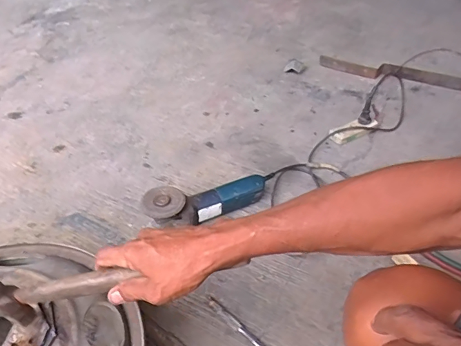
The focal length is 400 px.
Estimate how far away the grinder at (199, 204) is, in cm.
87.8
